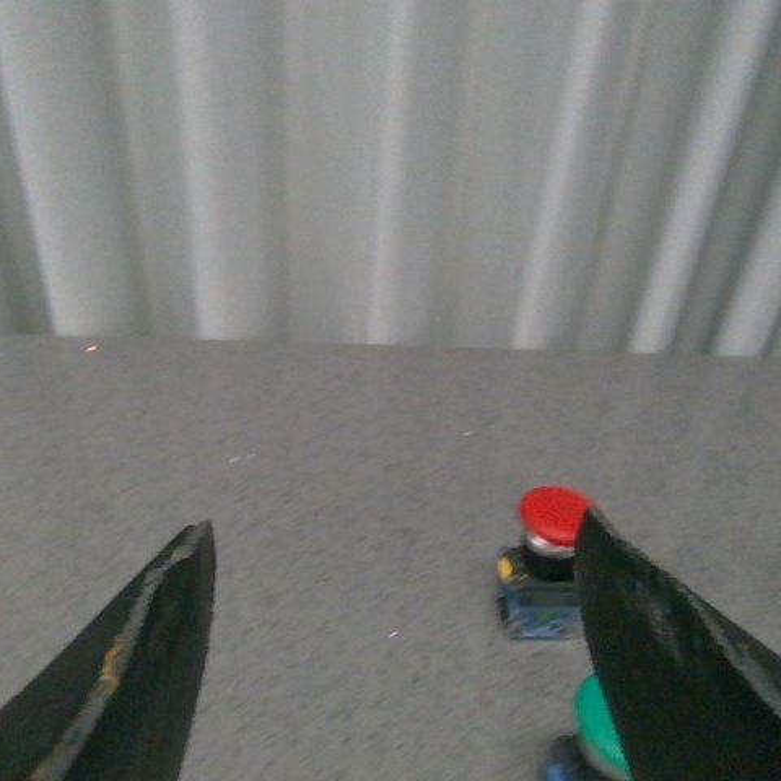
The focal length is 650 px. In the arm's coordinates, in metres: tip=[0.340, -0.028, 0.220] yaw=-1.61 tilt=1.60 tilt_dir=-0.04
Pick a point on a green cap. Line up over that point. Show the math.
Green cap: at (596, 723)
Going straight down, the gripper lands: below the picture
Offset right in the picture ~ 0.082 m
Offset up in the picture ~ 0.052 m
Picture right, in the arm's axes = (cos(yaw), sin(yaw)) = (cos(-1.61), sin(-1.61)) = (-0.039, -0.999)
Picture up, in the arm's axes = (-sin(yaw), cos(yaw)) = (0.999, -0.039)
Move = offset right * picture right + offset up * picture up = 0.082 * (-0.039, -0.999) + 0.052 * (0.999, -0.039) = (0.049, -0.084) m
New position = tip + move = (0.340, -0.028) + (0.049, -0.084) = (0.389, -0.112) m
Length of the move = sqrt(0.049**2 + (-0.084)**2) = 0.097 m
Lined up before moving (within 0.02 m)? 0.097 >= 0.02, so no
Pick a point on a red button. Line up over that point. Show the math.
Red button: at (545, 562)
Going straight down, the gripper lands: below the picture
Offset right in the picture ~ 0.097 m
Offset up in the picture ~ 0.145 m
Picture right, in the arm's axes = (cos(yaw), sin(yaw)) = (cos(-1.61), sin(-1.61)) = (-0.039, -0.999)
Picture up, in the arm's axes = (-sin(yaw), cos(yaw)) = (0.999, -0.039)
Move = offset right * picture right + offset up * picture up = 0.097 * (-0.039, -0.999) + 0.145 * (0.999, -0.039) = (0.141, -0.103) m
New position = tip + move = (0.340, -0.028) + (0.141, -0.103) = (0.481, -0.131) m
Length of the move = sqrt(0.141**2 + (-0.103)**2) = 0.175 m
Lined up before moving (within 0.02 m)? 0.175 >= 0.02, so no
